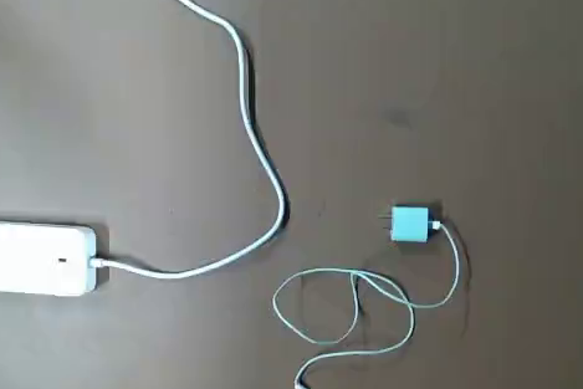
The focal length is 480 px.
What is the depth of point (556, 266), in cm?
61.5
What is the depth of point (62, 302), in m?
0.642
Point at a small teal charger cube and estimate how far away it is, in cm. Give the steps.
Pixel: (410, 220)
Edge pixels: (392, 224), (429, 224)
Size in the image = 429 - 392 = 37 px
True size ≈ 4.6 cm
Depth = focal length × true size / size in the image = 480 × 4.6 / 37 = 59.7 cm
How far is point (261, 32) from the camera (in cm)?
59.4
